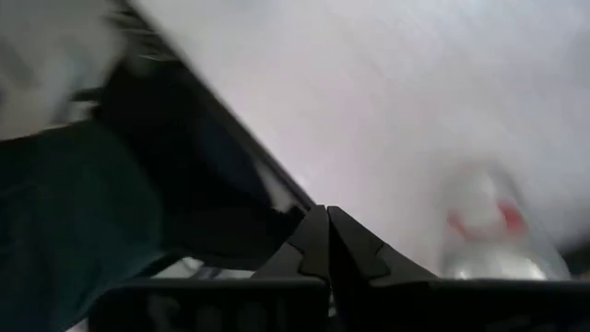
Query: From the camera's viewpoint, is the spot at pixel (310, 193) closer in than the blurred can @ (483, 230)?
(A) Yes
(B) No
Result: B
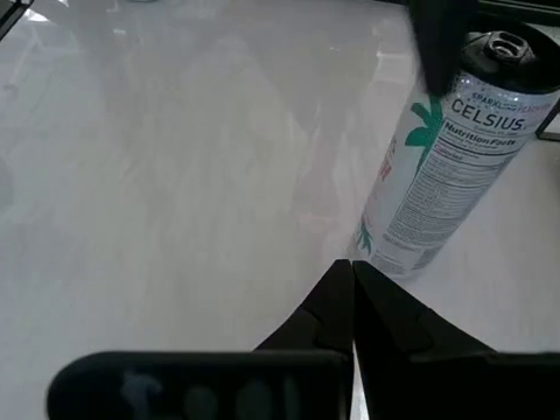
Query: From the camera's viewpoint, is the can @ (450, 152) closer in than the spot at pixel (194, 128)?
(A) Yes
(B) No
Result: A
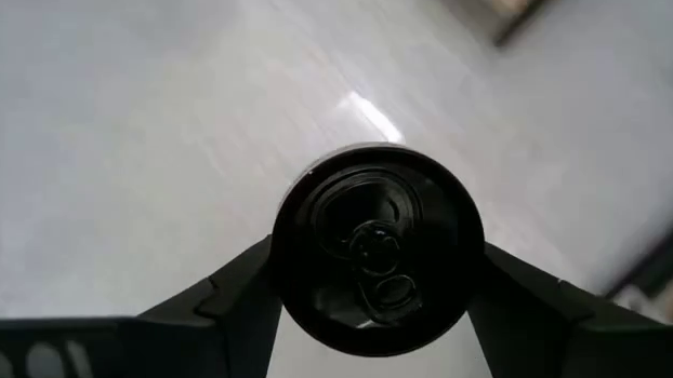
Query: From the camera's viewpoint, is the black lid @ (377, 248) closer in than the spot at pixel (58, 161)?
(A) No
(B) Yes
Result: B
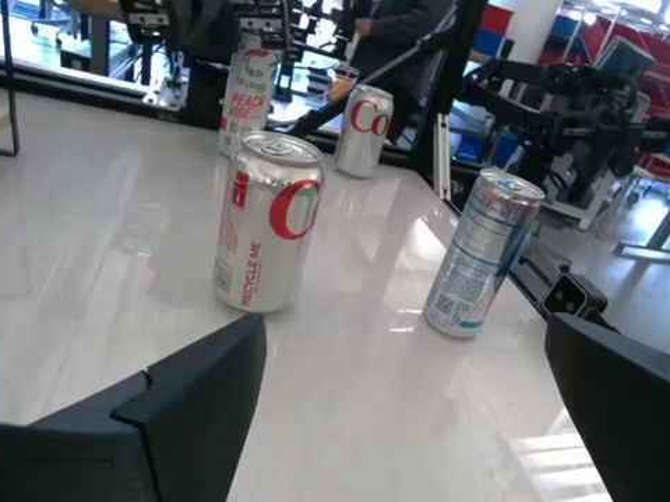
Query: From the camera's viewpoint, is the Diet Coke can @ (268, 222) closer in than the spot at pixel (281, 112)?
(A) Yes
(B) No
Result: A
